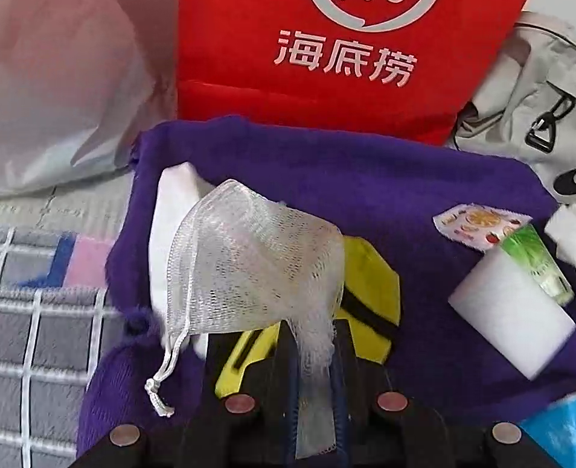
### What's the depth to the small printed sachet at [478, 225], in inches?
10.4 in

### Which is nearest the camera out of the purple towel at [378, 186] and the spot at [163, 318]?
the spot at [163, 318]

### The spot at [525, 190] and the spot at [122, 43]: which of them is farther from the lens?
the spot at [525, 190]

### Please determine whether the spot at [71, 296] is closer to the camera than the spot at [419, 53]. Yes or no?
yes

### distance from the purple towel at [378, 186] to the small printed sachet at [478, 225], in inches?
3.4 in

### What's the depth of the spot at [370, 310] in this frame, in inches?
7.6 in

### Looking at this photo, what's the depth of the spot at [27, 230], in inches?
7.9 in

